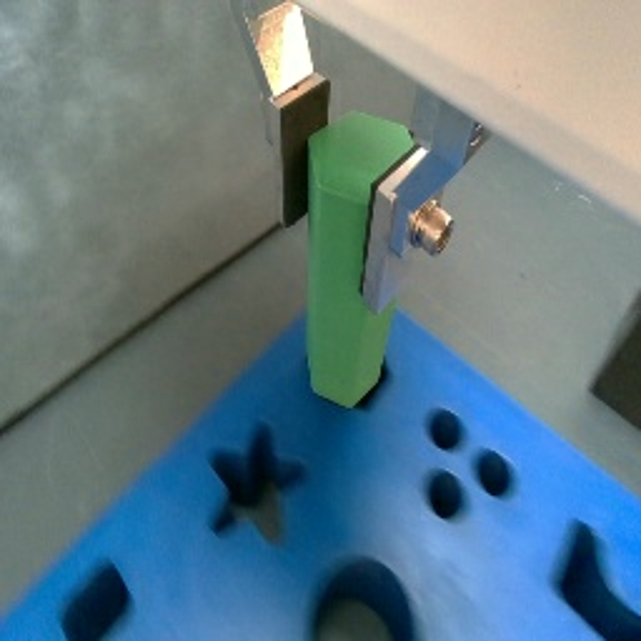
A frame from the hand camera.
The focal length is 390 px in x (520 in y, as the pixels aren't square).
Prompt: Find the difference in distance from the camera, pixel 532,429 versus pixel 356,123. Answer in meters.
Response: 0.053 metres

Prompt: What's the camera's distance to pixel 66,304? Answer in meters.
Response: 0.266 metres

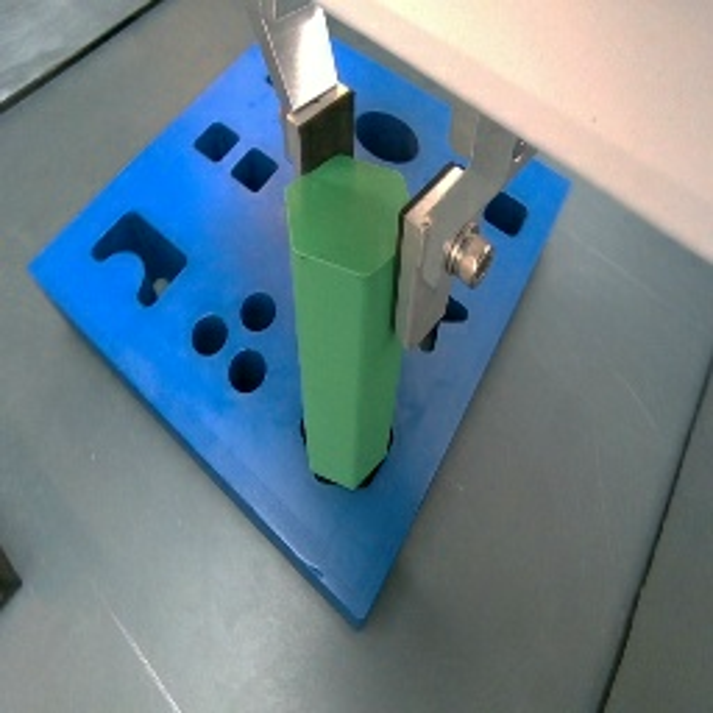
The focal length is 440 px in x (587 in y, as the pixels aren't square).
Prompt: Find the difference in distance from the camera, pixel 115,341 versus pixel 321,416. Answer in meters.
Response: 0.061 metres

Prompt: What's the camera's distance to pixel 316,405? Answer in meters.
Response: 0.157 metres

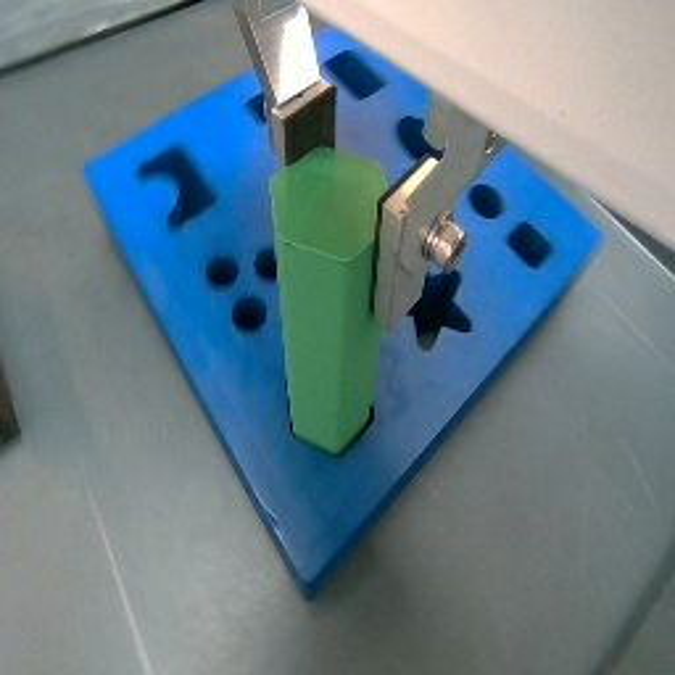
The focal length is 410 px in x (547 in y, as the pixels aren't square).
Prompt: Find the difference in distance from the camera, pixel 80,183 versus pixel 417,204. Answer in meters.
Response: 0.200 metres

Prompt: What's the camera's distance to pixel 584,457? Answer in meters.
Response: 0.242 metres

